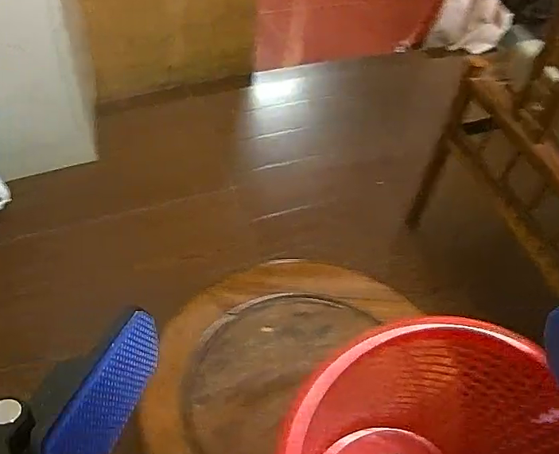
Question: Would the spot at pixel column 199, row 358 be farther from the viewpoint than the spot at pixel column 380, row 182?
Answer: Nope.

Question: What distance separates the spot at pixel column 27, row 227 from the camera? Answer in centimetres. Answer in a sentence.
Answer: Seen from the camera, the spot at pixel column 27, row 227 lies at a depth of 92.6 centimetres.

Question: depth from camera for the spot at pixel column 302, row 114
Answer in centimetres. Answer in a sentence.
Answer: The depth at the spot at pixel column 302, row 114 is 124.3 centimetres.

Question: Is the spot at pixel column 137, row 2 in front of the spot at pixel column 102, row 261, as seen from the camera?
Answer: Nope.

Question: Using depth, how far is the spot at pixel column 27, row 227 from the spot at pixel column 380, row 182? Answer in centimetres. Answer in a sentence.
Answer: Taking depth into account, the spot at pixel column 27, row 227 and the spot at pixel column 380, row 182 are 78.4 centimetres apart.

